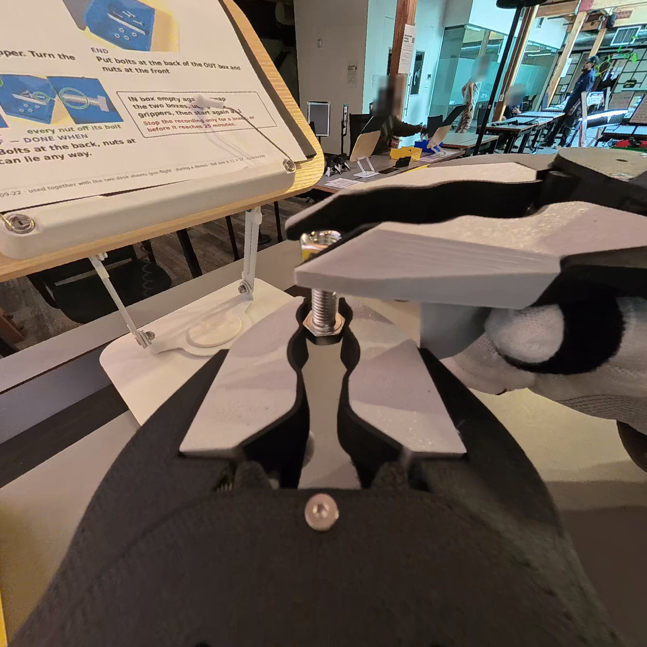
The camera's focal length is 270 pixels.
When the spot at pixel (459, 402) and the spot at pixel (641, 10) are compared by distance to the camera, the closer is the spot at pixel (459, 402).
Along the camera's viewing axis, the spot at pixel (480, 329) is 0.101 m out.
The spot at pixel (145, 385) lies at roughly 0.278 m from the camera.
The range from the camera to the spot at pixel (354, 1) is 4.970 m.
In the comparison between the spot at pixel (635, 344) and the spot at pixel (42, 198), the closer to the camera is the spot at pixel (635, 344).
